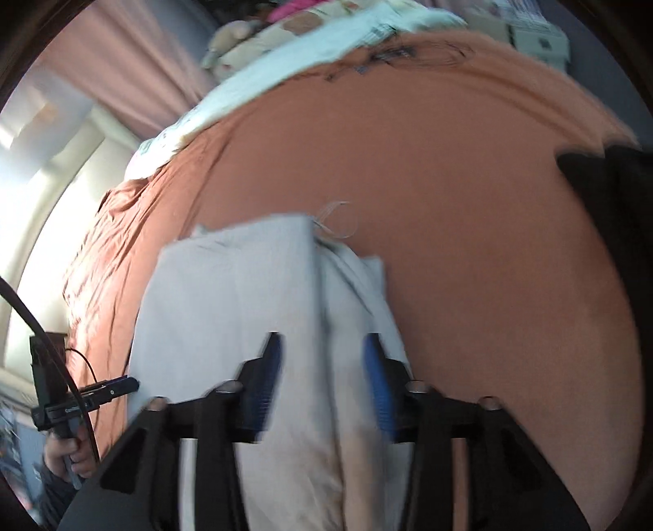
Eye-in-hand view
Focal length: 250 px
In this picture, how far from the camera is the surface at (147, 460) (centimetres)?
Approx. 4.3 centimetres.
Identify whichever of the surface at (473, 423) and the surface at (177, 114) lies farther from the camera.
The surface at (177, 114).
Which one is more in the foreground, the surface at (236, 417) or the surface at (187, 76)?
The surface at (236, 417).
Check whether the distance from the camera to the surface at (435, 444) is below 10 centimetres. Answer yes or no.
Yes.
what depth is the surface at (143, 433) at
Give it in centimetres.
Approx. 5.2 centimetres.
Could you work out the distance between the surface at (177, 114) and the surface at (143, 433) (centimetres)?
Approx. 169.5 centimetres.
